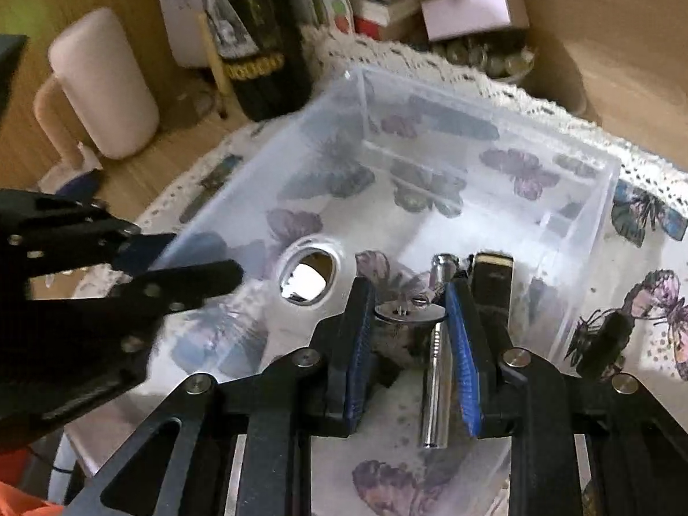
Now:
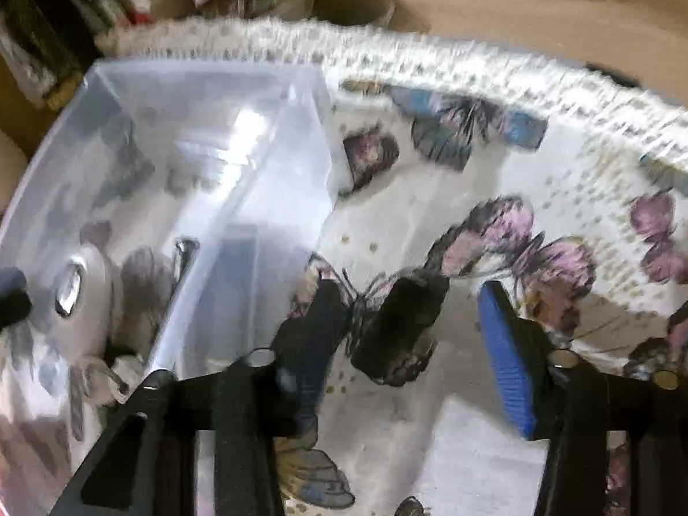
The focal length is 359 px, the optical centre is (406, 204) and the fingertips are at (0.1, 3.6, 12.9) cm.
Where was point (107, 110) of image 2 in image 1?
[353, 109]
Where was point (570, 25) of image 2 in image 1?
out of view
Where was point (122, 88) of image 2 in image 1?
[372, 94]
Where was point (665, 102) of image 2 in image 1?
out of view
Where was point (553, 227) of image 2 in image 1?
out of view
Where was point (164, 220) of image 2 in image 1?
[397, 230]
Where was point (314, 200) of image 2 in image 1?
[547, 246]
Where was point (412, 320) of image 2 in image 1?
[615, 343]
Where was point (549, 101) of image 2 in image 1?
out of view
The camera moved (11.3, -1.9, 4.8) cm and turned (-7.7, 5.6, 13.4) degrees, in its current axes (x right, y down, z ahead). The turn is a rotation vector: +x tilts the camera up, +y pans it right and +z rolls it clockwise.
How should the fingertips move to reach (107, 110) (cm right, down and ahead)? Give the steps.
Match in image 1: (353, 109)
Lens distortion: too large to triangulate
Depth ~ 15.6 cm
Right of the camera ~ -18.3 cm
Down from the camera ~ -5.7 cm
Offset = (right, down, depth) - fingertips = (-18.3, -5.7, 15.6) - (0.1, 3.6, 12.9) = (-18.4, -9.3, 2.7) cm
Between the fingers? no
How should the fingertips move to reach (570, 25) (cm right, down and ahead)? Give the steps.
Match in image 1: out of view, so can't triangulate
Depth ~ 21.7 cm
Right of the camera ~ 11.9 cm
Down from the camera ~ -13.0 cm
Offset = (right, down, depth) - fingertips = (11.9, -13.0, 21.7) - (0.1, 3.6, 12.9) = (11.8, -16.6, 8.8) cm
Between the fingers? no
